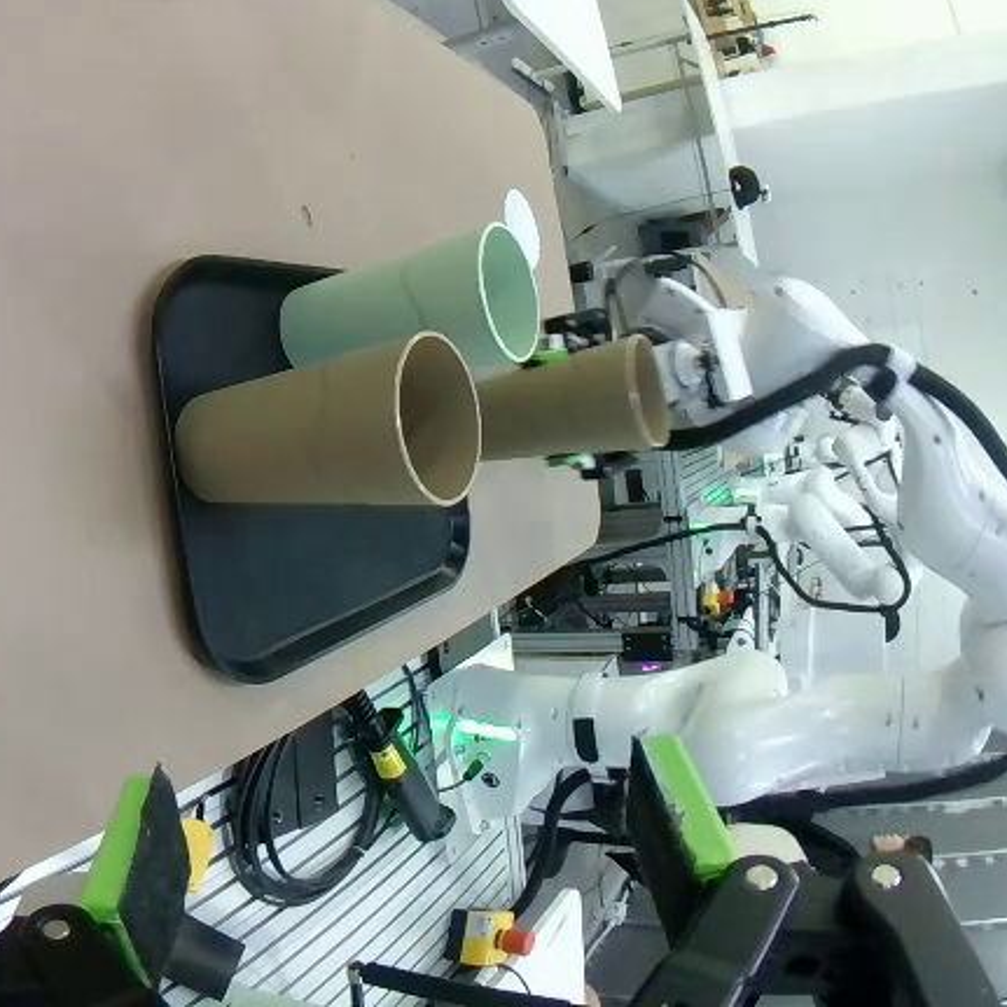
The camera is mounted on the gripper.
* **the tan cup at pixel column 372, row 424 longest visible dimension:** 0.165 metres
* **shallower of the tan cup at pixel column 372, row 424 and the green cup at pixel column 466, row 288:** the tan cup
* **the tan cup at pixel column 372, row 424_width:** 0.071 metres
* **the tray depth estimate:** 0.548 metres
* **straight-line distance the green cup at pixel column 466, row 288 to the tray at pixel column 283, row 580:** 0.222 metres
